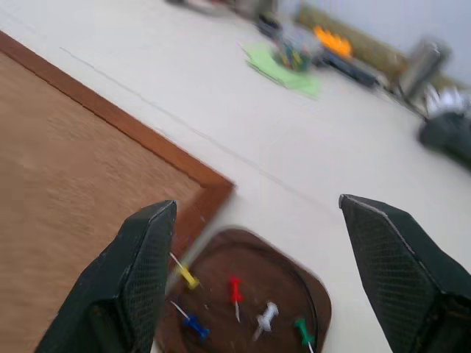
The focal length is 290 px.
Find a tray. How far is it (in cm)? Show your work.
Pixel: (312, 283)
Opposite edges: (169, 290), (326, 290)
Size in the image = 326 - 169 = 157 px
Real size: about 9.3 cm
Distance = focal length * real size / size in the image = 290 * 9.3 / 157 = 17.2 cm
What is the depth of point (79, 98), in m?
0.216
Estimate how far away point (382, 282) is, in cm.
7.5
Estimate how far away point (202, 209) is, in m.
0.185
